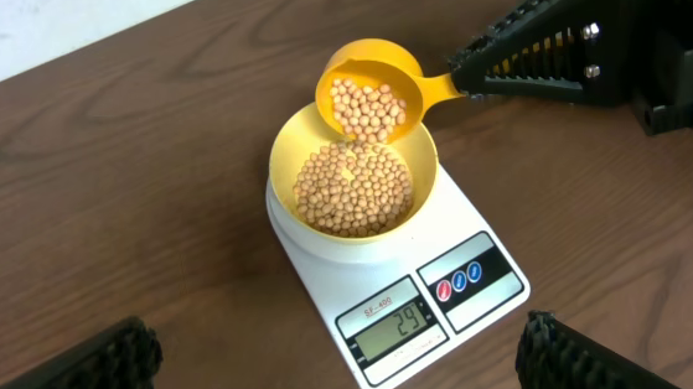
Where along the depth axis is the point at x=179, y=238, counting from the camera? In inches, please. 13.8 in
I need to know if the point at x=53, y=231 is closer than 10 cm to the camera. No
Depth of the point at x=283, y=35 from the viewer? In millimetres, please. 465 mm
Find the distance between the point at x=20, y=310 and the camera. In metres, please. 0.323 m
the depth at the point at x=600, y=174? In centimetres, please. 37.5 cm
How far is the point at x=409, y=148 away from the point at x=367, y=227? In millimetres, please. 71 mm
